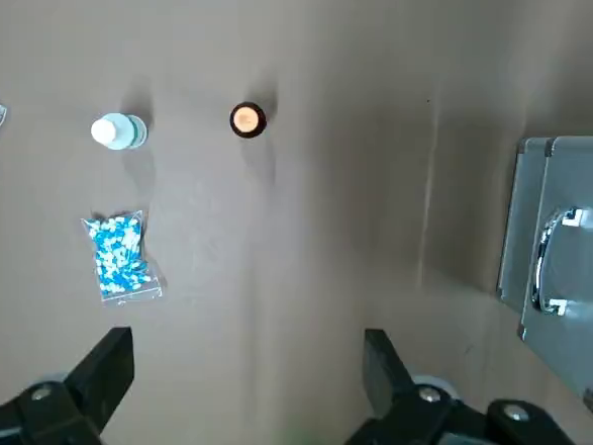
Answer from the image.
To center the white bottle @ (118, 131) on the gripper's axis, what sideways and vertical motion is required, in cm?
18.1 centimetres left and 10.1 centimetres up in the gripper frame.
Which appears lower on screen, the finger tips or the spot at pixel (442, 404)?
The spot at pixel (442, 404) is lower in the photo.
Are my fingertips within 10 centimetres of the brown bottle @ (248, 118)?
No
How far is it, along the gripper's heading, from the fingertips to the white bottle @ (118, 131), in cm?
The white bottle @ (118, 131): 32.6 centimetres.
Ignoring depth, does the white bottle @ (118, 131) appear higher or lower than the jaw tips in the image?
In the image, the white bottle @ (118, 131) appears higher than the jaw tips.
